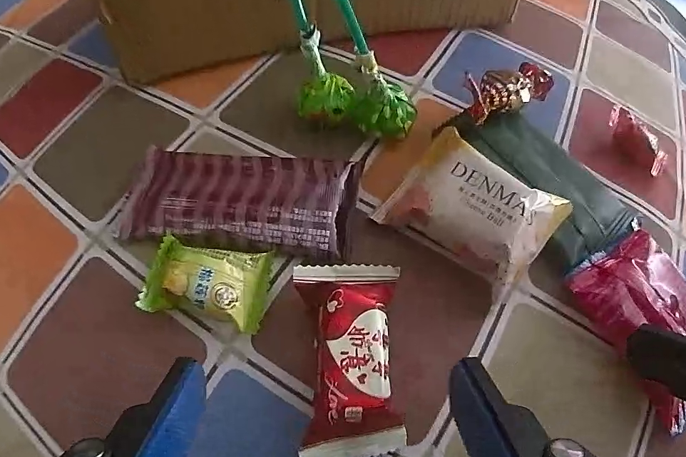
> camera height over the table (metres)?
About 0.142 metres
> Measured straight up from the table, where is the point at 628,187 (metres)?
About 0.000 metres
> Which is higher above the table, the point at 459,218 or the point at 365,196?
The point at 459,218
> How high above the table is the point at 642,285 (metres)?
About 0.019 metres
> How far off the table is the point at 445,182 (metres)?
About 0.023 metres
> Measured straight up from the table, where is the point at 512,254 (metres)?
About 0.023 metres
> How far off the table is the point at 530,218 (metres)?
About 0.026 metres
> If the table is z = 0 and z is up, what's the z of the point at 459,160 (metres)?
About 0.026 metres
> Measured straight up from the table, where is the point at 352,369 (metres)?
About 0.019 metres
